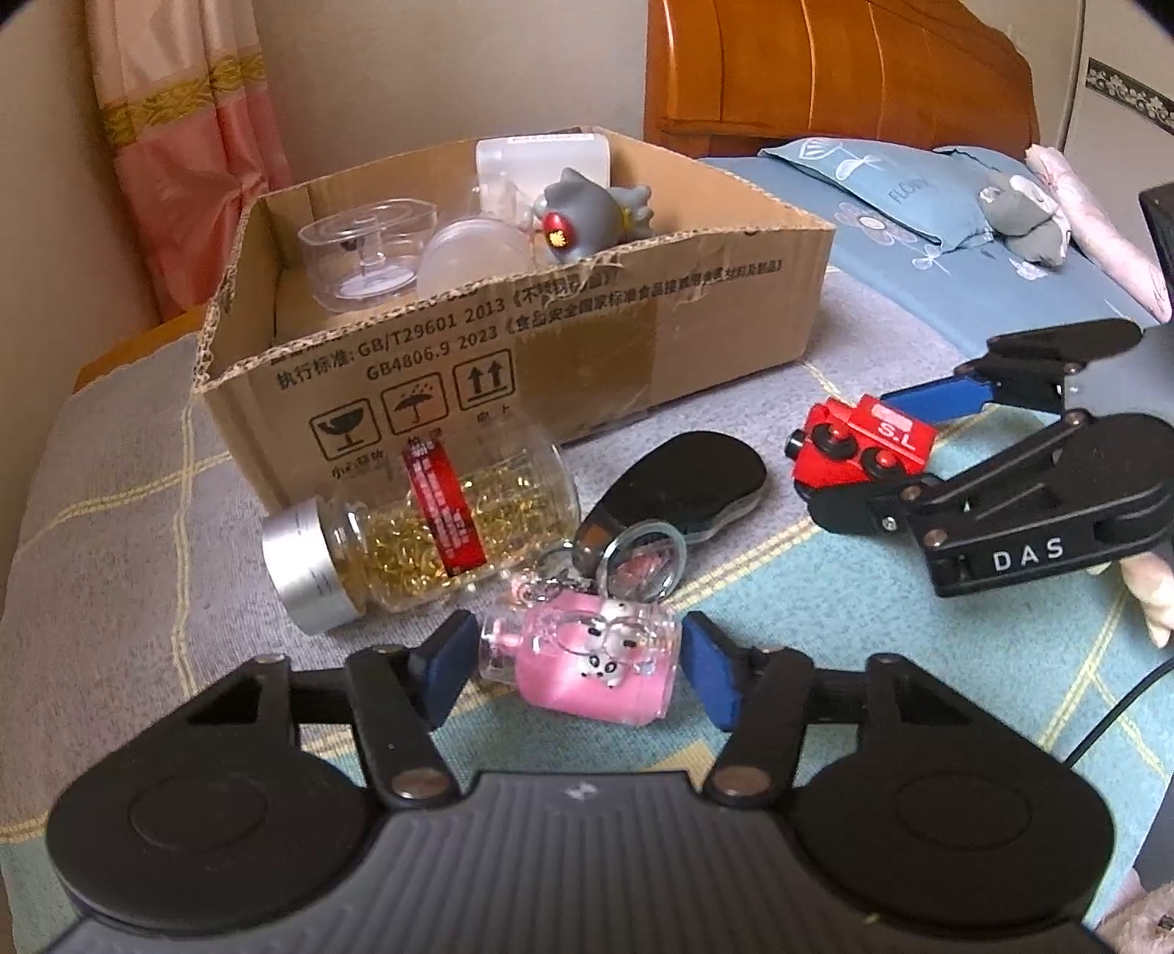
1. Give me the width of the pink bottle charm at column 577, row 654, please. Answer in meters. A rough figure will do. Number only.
0.03
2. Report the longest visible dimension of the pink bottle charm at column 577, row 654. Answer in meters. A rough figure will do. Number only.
0.05
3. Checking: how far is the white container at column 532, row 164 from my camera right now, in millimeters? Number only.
294
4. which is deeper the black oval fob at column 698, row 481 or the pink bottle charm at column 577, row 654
black oval fob
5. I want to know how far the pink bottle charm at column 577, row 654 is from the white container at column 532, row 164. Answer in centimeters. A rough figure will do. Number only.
29
